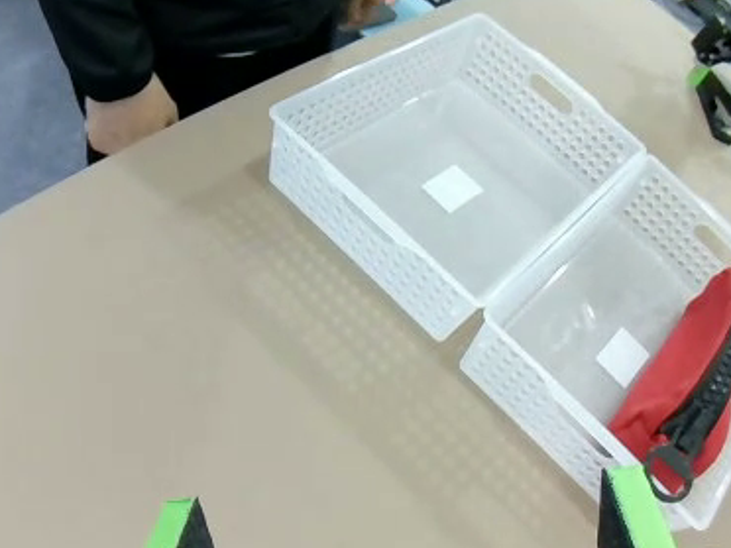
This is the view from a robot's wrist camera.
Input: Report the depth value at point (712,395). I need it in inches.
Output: roughly 17.8 inches
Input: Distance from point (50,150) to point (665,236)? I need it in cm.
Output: roughly 149.1 centimetres
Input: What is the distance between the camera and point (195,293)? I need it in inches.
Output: roughly 19.5 inches
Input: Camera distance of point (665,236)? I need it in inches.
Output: roughly 25.5 inches
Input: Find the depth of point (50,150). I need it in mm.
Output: roughly 1645 millimetres
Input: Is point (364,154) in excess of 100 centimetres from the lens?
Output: no
